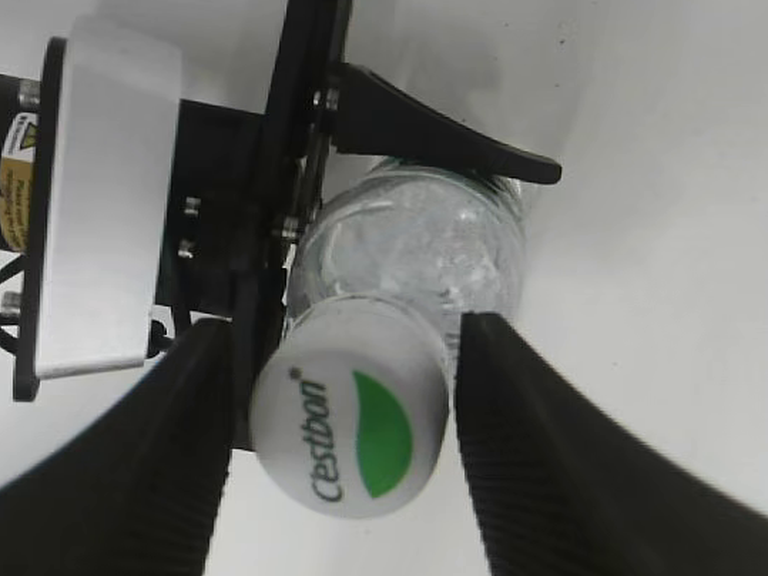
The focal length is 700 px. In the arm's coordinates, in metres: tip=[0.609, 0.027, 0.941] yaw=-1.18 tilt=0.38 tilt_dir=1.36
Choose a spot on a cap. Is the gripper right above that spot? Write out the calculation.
Cap: at (349, 429)
Going straight down, the gripper lands at: (346, 366)
Gap right in the image ≈ 0.005 m
Gap up in the image ≈ -0.003 m
Image right, in the arm's axes = (cos(yaw), sin(yaw)) = (cos(-1.18), sin(-1.18)) = (0.381, -0.925)
Image up, in the arm's axes = (-sin(yaw), cos(yaw)) = (0.925, 0.381)
Move = gap right × image right + gap up × image up = 0.005 × (0.381, -0.925) + (-0.003) × (0.925, 0.381) = (-0.001, -0.006) m
Target = tip + move = (0.609, 0.027) + (-0.001, -0.006) = (0.608, 0.021) m
Length of the move = √((-0.001)² + (-0.006)²) = 0.006 m
Lined up (within 0.02 m)? 0.006 < 0.02, so yes
